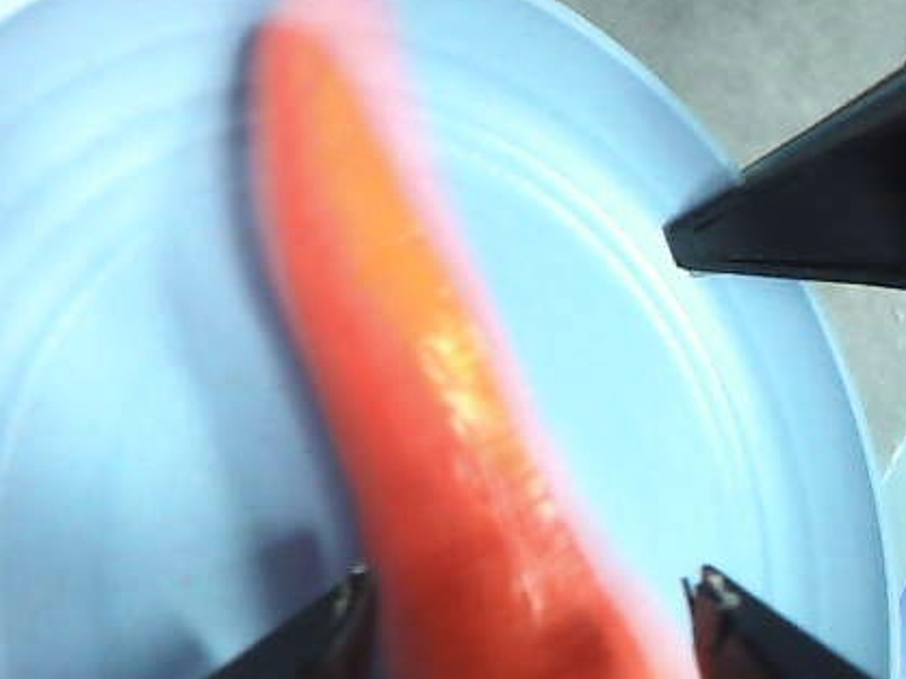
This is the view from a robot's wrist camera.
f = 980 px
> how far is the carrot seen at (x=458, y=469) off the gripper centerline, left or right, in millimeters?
Left by 14mm
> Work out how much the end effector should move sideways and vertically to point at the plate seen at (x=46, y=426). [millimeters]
Left by 79mm, up by 12mm
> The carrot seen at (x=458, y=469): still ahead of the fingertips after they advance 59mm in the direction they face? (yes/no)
No
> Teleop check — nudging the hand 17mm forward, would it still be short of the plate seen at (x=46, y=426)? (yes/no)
Yes
